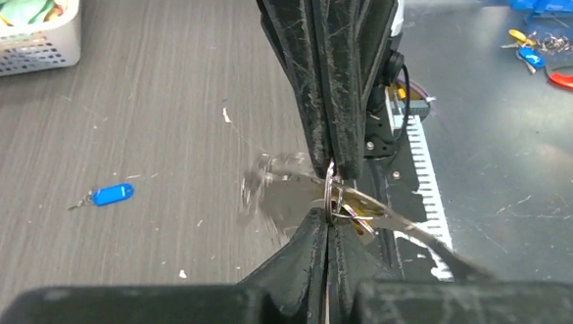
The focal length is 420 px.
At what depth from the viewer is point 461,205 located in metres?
0.526

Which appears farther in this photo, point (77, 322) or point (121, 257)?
point (121, 257)

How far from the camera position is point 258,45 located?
2.303 ft

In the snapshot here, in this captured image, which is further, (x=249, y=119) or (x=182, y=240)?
(x=249, y=119)

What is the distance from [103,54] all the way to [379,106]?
1.445 feet

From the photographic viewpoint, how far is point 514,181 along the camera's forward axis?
54.0 centimetres

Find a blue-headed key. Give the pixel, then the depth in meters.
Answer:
(111,194), 0.556 meters

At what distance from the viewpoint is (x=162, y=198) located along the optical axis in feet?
1.813

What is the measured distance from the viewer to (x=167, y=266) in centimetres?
50.3

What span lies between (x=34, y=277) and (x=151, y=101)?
273mm

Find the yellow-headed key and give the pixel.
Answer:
(360,218)

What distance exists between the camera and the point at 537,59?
25.79 inches

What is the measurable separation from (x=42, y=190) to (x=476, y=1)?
2.494 feet

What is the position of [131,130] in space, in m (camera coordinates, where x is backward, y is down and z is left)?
(-0.613, -0.043, 0.212)

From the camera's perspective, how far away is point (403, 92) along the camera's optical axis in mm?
637

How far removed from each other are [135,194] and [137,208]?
20mm

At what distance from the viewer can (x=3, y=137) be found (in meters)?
0.614

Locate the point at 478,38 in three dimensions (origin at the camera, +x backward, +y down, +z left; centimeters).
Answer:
(-69.6, -21.3, -33.0)

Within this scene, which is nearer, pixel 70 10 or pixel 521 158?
pixel 521 158
